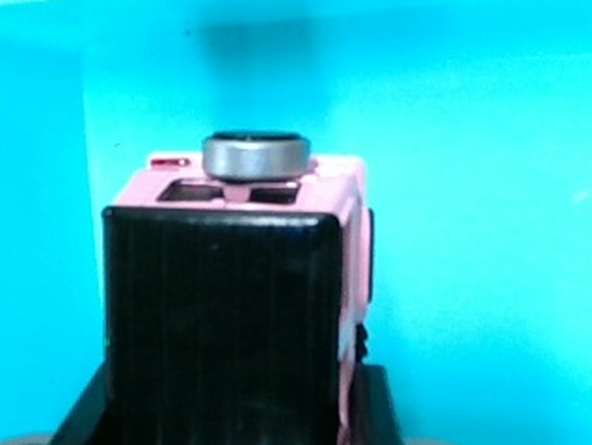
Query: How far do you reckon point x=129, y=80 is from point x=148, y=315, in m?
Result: 0.247 metres
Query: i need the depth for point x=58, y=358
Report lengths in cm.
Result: 35.6 centimetres
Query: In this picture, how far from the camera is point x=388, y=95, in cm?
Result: 32.0 centimetres
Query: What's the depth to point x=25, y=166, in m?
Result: 0.343 metres
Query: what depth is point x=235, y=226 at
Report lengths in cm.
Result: 13.1 centimetres
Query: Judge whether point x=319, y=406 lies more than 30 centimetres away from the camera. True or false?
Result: False
